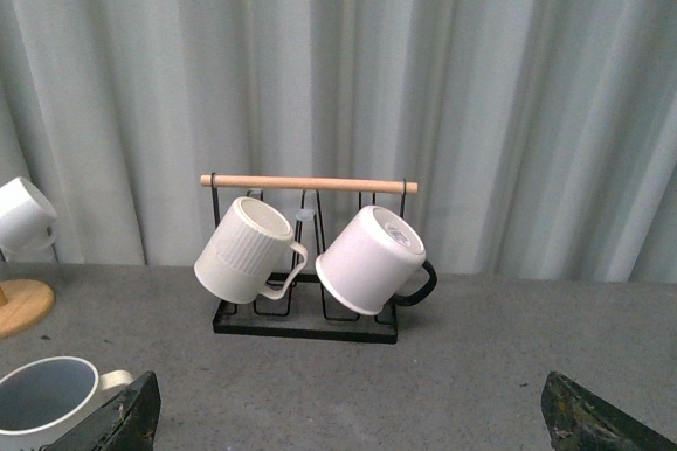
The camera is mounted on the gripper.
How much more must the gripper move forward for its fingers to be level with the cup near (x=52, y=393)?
Approximately 8.5 in.
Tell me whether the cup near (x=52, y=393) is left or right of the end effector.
Left, that's it.
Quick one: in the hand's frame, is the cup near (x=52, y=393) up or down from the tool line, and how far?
You'd move 8.4 in down.
